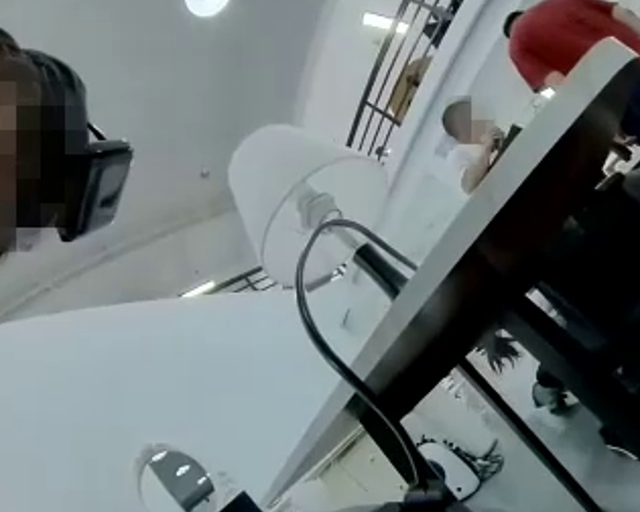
Need depth of pixel (210, 126) from the camera.
Answer:
around 479 cm
Which sits closer to the camera, pixel (204, 346) or pixel (498, 433), in this frame?
Answer:
pixel (498, 433)
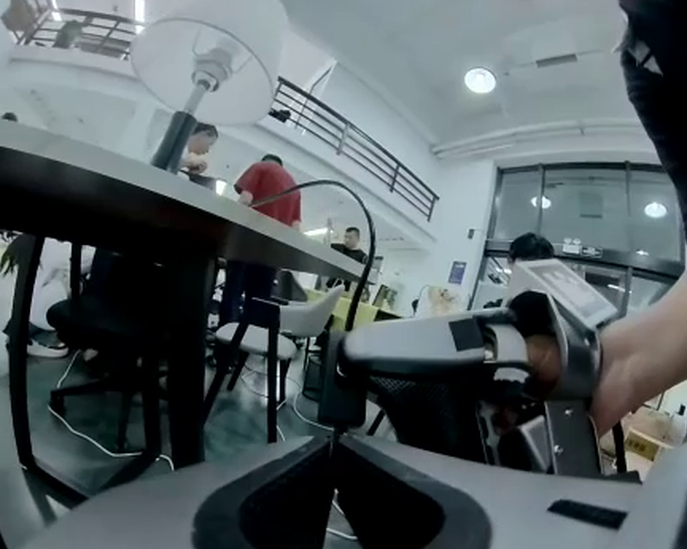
Need depth of pixel (425, 115) from the camera.
Answer:
around 457 cm
Which sits closer to the camera, pixel (347, 121) or pixel (232, 384), in this frame?
Answer:
pixel (232, 384)
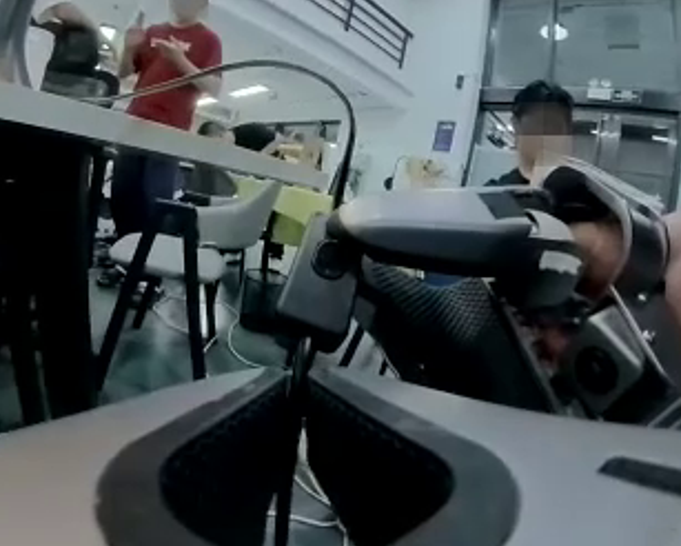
Need depth of pixel (85, 54) from the camera.
Answer:
around 76 cm
Which sits closer to the camera, pixel (442, 52) or pixel (389, 218), in this frame?
Answer:
pixel (389, 218)
